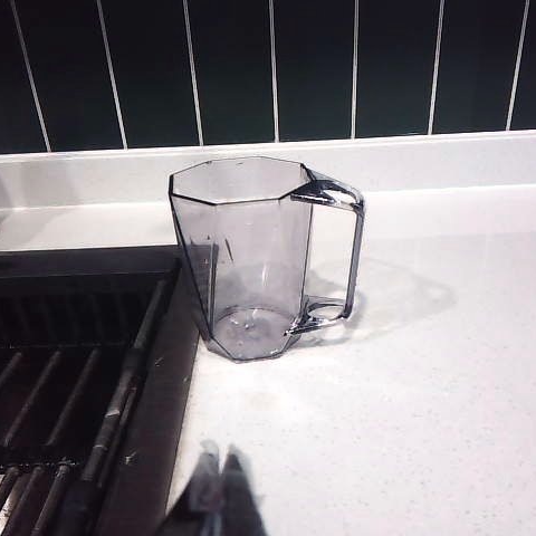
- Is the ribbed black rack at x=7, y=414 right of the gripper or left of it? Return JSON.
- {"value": "left"}
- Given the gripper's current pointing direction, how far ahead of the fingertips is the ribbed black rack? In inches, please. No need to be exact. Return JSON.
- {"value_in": 7}
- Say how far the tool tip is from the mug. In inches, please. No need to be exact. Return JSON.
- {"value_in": 7}
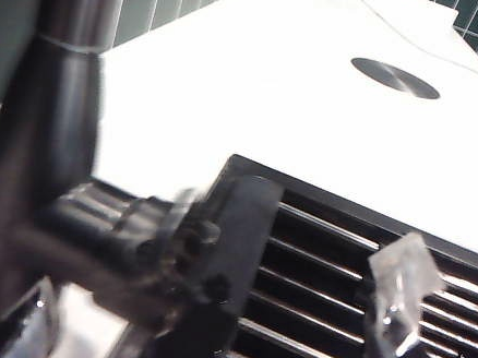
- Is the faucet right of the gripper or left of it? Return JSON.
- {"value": "left"}
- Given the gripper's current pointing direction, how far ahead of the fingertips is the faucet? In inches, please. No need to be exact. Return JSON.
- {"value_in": 3}
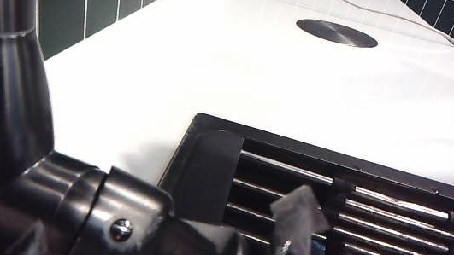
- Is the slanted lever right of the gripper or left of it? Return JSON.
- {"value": "left"}
